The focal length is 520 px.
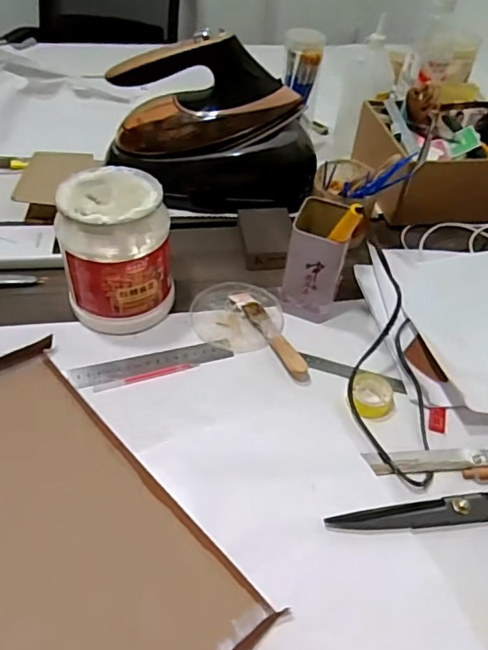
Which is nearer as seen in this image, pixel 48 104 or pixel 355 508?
pixel 355 508

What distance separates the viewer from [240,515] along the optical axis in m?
0.435

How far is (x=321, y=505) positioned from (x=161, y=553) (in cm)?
13.8

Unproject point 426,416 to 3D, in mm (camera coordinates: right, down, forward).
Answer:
(180, 91, 515)

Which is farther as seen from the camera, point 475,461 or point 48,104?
point 48,104

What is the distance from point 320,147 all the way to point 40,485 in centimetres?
71.2

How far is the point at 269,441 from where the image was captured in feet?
1.600

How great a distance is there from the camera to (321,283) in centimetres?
56.4

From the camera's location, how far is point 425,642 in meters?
0.375

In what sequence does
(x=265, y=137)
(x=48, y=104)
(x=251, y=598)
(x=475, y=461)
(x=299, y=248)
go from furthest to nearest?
(x=48, y=104)
(x=265, y=137)
(x=299, y=248)
(x=475, y=461)
(x=251, y=598)

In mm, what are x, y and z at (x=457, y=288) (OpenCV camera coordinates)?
(254, -44, 619)

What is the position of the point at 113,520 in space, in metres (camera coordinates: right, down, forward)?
(-0.104, 0.156, 0.415)

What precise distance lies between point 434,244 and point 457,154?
0.412 feet

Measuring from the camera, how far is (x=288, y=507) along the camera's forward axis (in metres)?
0.442

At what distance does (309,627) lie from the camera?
37.7cm

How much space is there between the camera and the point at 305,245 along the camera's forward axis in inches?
21.22

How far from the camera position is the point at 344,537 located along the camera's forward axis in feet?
1.387

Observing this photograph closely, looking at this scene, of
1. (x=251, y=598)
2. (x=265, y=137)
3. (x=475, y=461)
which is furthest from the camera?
(x=265, y=137)

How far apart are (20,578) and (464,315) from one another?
1.640 ft

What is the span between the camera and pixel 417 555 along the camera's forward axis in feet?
1.358

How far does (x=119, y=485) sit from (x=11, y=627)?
0.126 m

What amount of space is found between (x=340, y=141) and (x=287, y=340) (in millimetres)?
451

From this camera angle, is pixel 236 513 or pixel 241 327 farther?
pixel 241 327
